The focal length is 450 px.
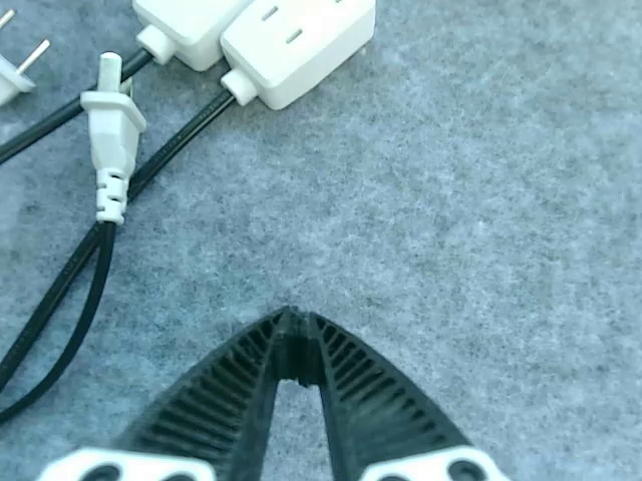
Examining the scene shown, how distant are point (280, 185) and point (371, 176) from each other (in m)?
0.031

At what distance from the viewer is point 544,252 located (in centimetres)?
15.0

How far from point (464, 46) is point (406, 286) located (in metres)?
0.090

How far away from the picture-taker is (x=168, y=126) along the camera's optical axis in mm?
156

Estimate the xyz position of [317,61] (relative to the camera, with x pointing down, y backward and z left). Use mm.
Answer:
(-58, -146, 4)

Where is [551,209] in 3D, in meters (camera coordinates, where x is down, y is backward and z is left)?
(-0.011, -0.152, -0.074)

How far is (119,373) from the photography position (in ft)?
0.463

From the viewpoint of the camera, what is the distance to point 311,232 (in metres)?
0.150

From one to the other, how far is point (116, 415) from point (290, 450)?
5.4 cm

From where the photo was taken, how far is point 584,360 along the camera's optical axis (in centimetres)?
14.4

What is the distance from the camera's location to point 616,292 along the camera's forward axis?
0.484 feet

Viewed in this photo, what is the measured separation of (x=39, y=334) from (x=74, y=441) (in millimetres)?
35

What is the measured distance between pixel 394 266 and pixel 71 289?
105mm

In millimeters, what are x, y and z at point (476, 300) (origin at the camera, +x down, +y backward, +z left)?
(19, -146, -48)

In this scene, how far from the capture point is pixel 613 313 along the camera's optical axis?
14.6cm

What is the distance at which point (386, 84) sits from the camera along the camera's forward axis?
0.527 ft

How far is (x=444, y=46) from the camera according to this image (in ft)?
0.538
